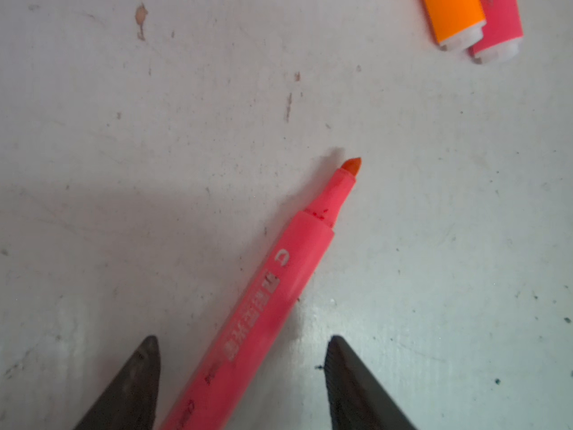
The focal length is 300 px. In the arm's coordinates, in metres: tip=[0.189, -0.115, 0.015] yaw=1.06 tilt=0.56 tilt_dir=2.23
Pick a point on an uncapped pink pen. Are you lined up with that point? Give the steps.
Uncapped pink pen: at (258, 307)
Going straight down, the gripper lands at: (241, 358)
Gap right in the image ≈ 0.006 m
Gap up in the image ≈ 0.015 m
Image right, in the arm's axes = (cos(yaw), sin(yaw)) = (cos(1.06), sin(1.06)) = (0.489, 0.872)
Image up, in the arm's axes = (-sin(yaw), cos(yaw)) = (-0.872, 0.489)
Move = gap right × image right + gap up × image up = 0.006 × (0.489, 0.872) + 0.015 × (-0.872, 0.489) = (-0.010, 0.013) m
New position = tip + move = (0.189, -0.115) + (-0.010, 0.013) = (0.179, -0.102) m
Length of the move = √((-0.010)² + 0.013²) = 0.016 m
Lined up (within 0.02 m)? 0.016 < 0.02, so yes
